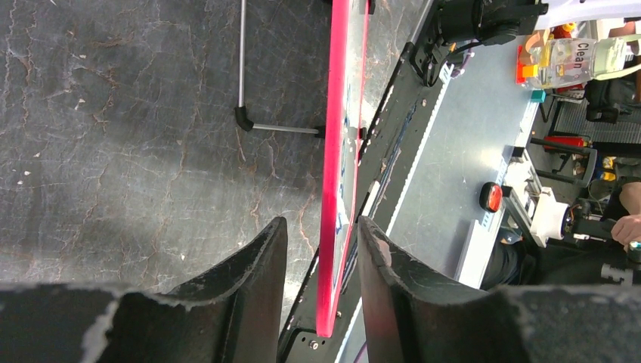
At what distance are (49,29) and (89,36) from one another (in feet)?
0.07

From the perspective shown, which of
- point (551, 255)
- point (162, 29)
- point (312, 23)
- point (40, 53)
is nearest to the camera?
point (40, 53)

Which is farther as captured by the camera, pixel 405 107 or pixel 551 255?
pixel 551 255

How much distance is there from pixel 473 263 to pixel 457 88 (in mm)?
390

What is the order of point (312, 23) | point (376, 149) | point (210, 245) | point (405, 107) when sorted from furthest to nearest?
point (405, 107)
point (376, 149)
point (312, 23)
point (210, 245)

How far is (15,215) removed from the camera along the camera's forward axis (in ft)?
0.72

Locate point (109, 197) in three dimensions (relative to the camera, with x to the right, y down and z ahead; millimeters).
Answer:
(-171, 12, 256)

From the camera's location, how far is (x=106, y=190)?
254 mm

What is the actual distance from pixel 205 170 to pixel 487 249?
705 mm

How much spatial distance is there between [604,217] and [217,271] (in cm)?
116.7

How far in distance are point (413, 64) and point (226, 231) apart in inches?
14.35

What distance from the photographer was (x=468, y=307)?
33 millimetres

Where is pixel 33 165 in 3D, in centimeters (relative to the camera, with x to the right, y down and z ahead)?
(-20.2, -1.1, 22.3)

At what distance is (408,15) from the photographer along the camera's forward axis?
0.48 metres

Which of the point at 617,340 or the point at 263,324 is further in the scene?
the point at 263,324

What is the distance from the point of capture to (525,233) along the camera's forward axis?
96.5 cm

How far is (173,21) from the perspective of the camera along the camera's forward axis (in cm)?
26.9

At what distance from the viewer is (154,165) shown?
275mm

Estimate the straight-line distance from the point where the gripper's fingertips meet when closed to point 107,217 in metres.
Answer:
0.20

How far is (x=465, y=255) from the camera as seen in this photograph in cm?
70.2

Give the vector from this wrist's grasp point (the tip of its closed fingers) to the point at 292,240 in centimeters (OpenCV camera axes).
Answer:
(-3.7, 5.0, 24.0)

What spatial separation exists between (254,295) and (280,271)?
40 millimetres

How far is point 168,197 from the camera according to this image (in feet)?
0.94

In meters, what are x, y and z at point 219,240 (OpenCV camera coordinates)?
(-0.106, 0.058, 0.325)

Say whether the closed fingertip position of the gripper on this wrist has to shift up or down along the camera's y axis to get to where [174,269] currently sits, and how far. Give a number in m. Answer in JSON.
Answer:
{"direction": "down", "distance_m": 0.062}

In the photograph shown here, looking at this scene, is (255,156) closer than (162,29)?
No

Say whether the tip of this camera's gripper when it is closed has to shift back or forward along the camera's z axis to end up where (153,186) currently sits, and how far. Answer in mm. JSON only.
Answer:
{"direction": "forward", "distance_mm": 127}
